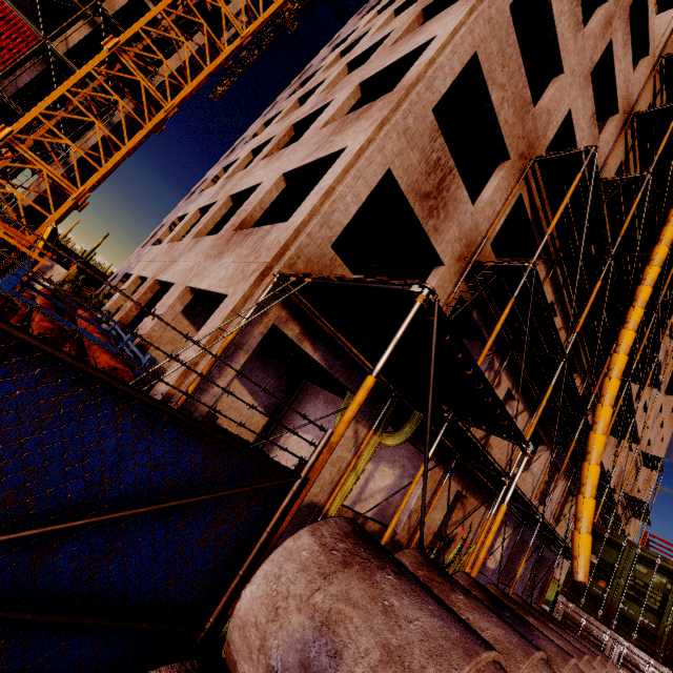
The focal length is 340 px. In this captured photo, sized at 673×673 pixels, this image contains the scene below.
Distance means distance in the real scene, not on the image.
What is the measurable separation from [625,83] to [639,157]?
3.32m

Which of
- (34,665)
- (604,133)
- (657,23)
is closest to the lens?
(34,665)

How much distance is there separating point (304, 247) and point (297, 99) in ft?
51.6

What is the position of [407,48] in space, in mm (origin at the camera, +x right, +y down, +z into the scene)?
(1895, -7679, 8984)

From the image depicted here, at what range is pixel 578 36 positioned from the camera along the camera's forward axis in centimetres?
1065

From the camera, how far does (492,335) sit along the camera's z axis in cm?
714

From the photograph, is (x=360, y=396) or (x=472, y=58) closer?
(x=360, y=396)

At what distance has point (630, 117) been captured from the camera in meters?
14.0

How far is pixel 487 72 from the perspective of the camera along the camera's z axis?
323 inches

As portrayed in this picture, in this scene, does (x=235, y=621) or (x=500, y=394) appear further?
(x=500, y=394)

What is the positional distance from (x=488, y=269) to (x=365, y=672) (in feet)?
28.5

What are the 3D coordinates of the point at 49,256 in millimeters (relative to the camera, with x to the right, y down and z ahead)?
(-9766, -2742, 11469)

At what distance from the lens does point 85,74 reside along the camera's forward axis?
12.0 meters

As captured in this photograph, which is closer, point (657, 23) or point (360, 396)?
point (360, 396)

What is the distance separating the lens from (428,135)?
7367 mm

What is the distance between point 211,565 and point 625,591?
539 inches

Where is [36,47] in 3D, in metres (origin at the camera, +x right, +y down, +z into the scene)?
(-16.60, -15.96, 18.61)

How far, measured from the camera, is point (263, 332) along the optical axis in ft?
19.0

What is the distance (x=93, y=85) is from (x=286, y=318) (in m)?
15.7

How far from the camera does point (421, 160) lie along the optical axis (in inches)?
290

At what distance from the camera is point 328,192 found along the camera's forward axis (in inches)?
247

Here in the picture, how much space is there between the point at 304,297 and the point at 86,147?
25704mm

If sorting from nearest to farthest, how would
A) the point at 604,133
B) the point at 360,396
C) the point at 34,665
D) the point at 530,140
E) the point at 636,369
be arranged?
the point at 34,665 → the point at 360,396 → the point at 530,140 → the point at 604,133 → the point at 636,369
